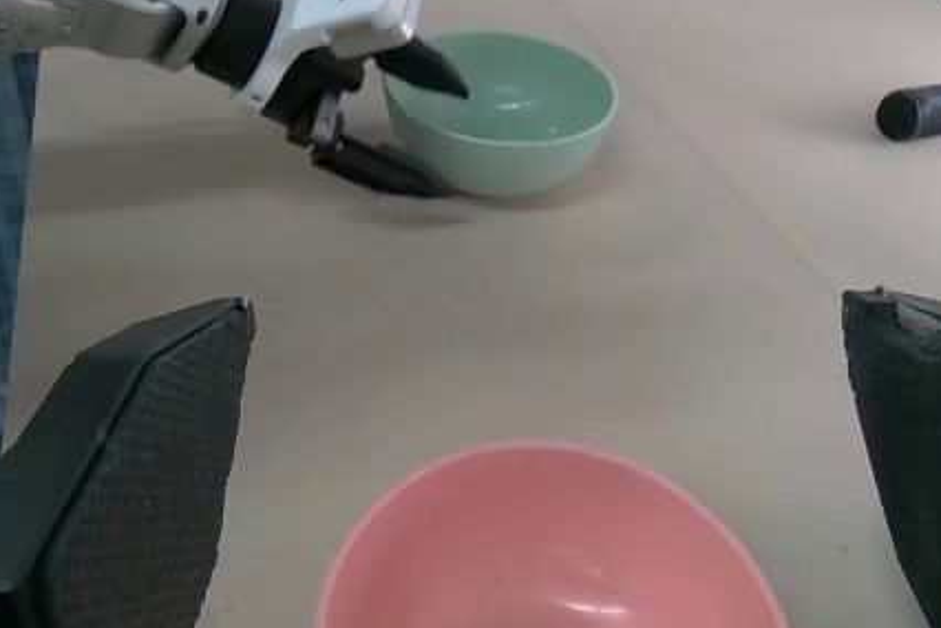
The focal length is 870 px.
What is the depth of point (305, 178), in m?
0.463
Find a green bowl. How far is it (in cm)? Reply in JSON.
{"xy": [533, 122], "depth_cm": 52.8}
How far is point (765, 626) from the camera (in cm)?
24.7
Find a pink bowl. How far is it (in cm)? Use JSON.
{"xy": [537, 598], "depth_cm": 29.6}
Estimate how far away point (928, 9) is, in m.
0.724
